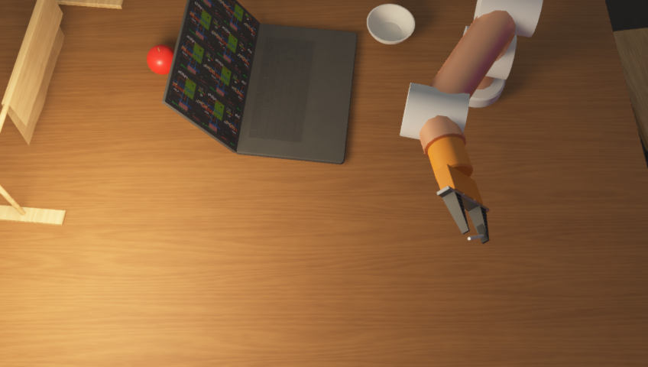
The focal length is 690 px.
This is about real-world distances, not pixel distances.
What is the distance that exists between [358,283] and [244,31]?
61.3cm

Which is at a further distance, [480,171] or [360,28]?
[360,28]

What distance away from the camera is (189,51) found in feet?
4.45

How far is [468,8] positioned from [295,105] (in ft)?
1.61

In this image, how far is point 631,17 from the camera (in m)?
2.74

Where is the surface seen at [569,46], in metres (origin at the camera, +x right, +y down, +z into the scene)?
(0.562, -0.314, 1.573)

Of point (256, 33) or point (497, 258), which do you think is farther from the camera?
point (256, 33)

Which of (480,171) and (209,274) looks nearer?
(209,274)

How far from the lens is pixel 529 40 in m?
1.58

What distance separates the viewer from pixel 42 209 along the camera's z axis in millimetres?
1364

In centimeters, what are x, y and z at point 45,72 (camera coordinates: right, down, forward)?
(-58.1, -23.2, 143.4)

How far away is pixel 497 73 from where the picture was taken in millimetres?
1396

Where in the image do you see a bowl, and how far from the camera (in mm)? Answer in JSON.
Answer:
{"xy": [390, 24], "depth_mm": 1589}

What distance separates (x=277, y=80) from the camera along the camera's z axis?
4.937ft

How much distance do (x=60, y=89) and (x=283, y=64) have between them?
1.604 feet

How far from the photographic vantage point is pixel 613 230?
1.37 metres

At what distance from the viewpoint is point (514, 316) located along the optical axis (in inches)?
50.92

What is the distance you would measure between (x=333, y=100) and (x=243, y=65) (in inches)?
8.31
